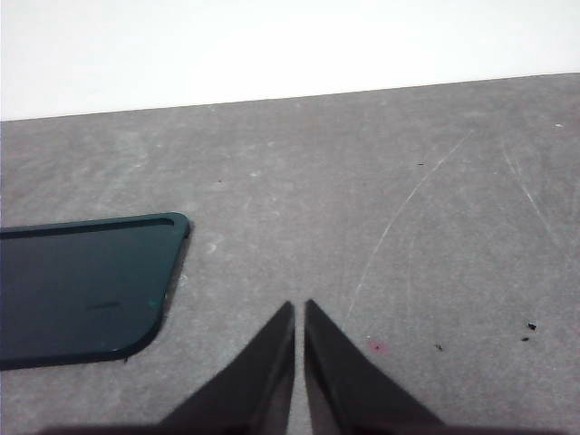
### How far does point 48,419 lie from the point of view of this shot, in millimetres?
~229 mm

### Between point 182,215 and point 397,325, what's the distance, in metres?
~0.23 m

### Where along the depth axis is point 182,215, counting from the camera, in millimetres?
~390 mm

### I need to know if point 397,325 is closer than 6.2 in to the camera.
No

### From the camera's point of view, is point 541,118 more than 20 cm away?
Yes

